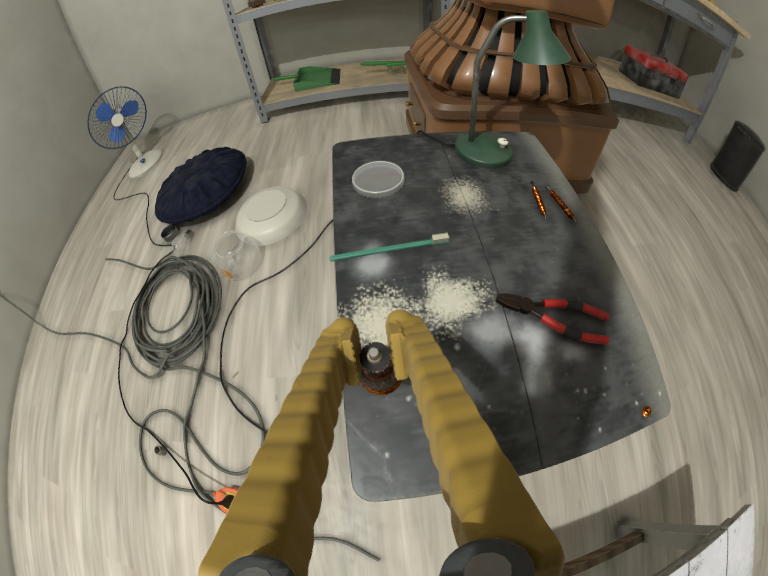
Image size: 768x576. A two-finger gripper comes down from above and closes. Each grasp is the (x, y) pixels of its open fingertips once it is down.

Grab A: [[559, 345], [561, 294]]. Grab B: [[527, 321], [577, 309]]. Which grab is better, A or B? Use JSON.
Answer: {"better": "A", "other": "finger_hits_object"}

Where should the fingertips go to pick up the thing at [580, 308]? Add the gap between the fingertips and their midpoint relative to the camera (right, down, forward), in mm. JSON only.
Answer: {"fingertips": [[552, 338], [554, 294]], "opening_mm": 71, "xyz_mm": [239, 39, 400]}

